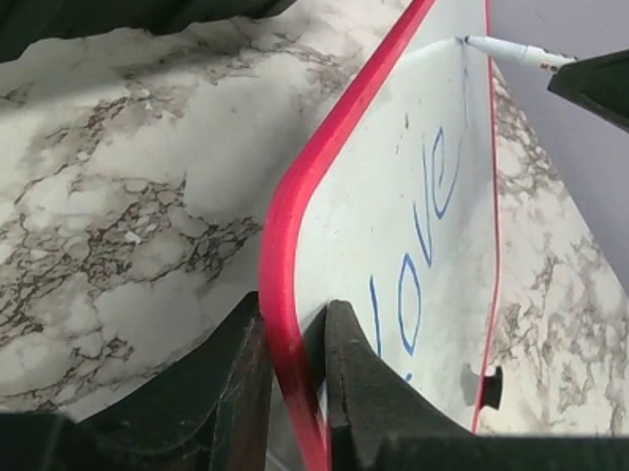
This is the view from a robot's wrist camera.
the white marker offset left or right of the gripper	Right: 113 millimetres.
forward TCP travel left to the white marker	183 millimetres.
